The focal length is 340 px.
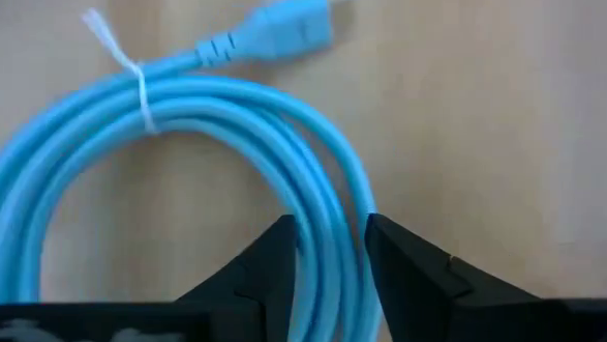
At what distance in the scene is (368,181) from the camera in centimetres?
10.5

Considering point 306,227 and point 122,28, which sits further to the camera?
point 122,28

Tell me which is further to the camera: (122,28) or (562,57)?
(122,28)

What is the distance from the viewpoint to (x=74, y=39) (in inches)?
5.22

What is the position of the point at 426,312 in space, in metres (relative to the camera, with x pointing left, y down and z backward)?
(-0.026, 0.030, -0.069)

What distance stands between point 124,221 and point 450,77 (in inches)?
4.65

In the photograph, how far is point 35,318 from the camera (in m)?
0.03

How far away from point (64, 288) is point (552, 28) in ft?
0.59

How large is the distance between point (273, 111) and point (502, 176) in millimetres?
71

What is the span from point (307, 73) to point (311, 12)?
18mm

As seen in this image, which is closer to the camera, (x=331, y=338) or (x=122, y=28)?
(x=331, y=338)

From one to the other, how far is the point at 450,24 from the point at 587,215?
0.228ft

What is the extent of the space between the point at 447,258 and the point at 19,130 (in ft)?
0.53

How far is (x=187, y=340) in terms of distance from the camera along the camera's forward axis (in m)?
0.03

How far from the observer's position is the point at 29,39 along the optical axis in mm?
137

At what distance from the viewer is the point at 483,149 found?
0.10 metres

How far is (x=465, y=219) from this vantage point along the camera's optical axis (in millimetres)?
99

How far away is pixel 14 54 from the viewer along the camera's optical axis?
137mm

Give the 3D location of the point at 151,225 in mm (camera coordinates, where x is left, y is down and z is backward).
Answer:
(52, 19, -115)

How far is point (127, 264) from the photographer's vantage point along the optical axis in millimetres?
115

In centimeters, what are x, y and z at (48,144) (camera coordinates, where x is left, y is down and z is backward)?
(7.8, -0.8, -10.2)
